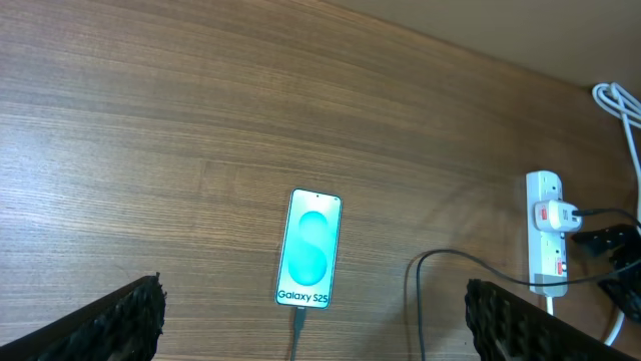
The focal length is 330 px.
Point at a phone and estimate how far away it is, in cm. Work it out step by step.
Location: (310, 242)
Edges: (301, 305), (318, 193)
Size in the image = sqrt((318 - 301)^2 + (305 - 193)^2) = 113 px
Physical size ≈ 14.4 cm
Distance from the camera = focal length * physical size / size in the image = 330 * 14.4 / 113 = 42.1 cm
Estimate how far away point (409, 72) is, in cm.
53.8
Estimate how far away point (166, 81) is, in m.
0.412
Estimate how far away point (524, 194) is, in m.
0.568
